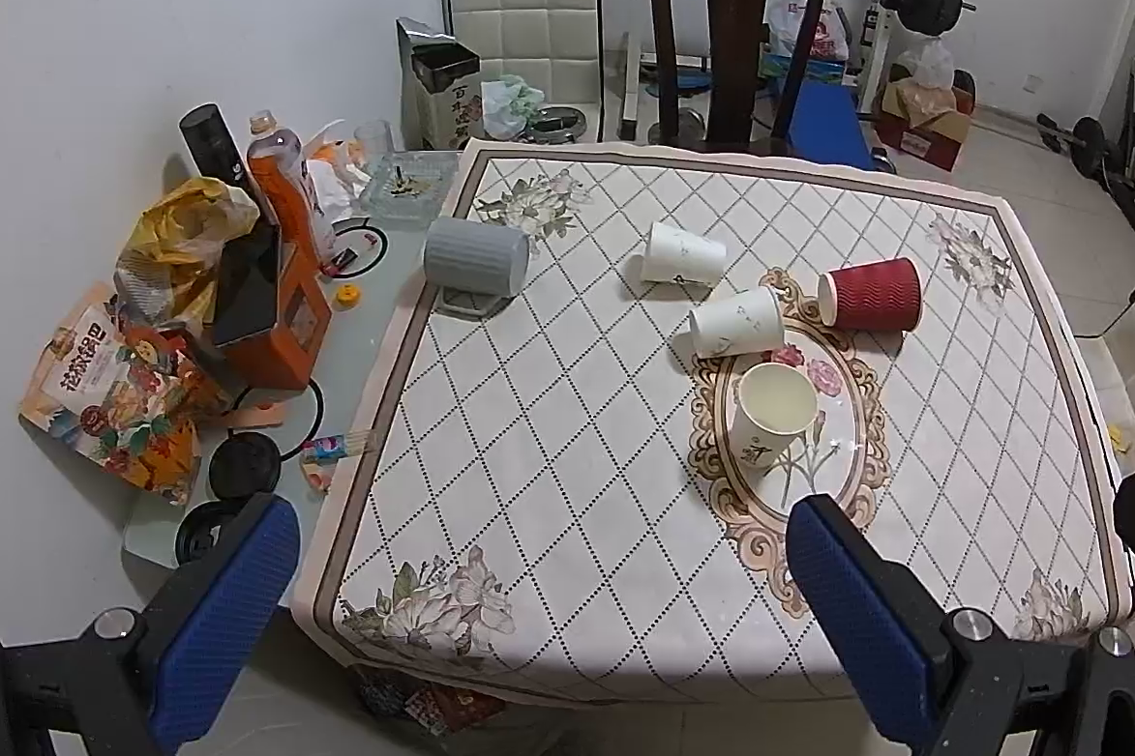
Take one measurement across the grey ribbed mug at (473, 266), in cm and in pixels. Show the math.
Actual size ≈ 7.9 cm
Edges: (470, 292), (481, 222)
Size in the image = √((481 - 470)² + (292 - 222)²) = 71 px
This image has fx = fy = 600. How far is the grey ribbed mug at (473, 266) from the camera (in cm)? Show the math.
Distance from the camera = focal length × actual size / size in the image = 600 × 7.9 / 71 = 66.8 cm
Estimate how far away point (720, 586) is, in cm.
46.7
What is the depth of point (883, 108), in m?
1.992
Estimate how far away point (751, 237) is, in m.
0.734
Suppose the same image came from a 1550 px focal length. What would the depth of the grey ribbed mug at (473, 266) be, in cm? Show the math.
Distance from the camera = focal length × actual size / size in the image = 1550 × 7.9 / 71 = 172.5 cm
